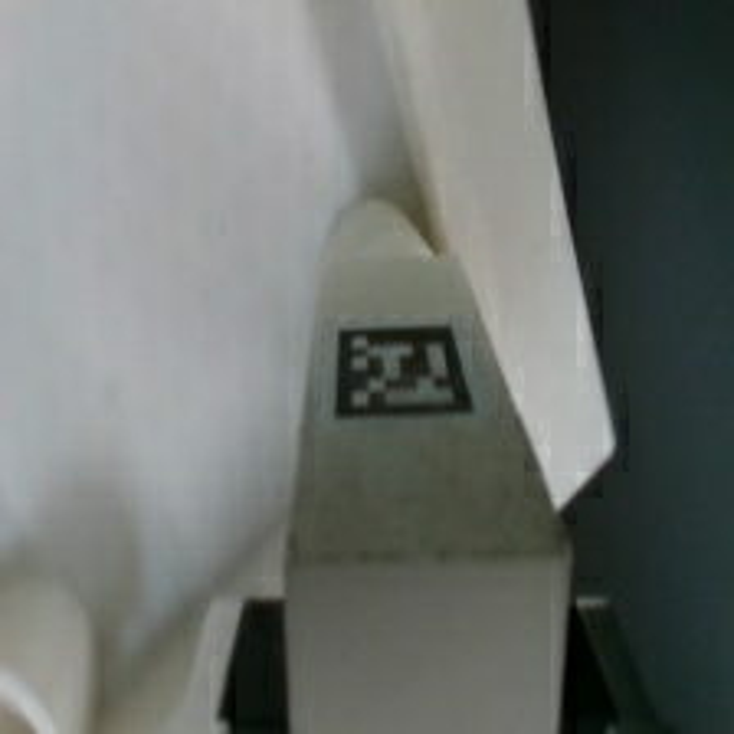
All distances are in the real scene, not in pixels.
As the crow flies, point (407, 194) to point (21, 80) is 9.7 centimeters.
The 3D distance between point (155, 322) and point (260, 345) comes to 2.8 centimeters.
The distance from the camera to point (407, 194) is 14.4 centimeters.
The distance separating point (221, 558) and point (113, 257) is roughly 5.7 centimeters.
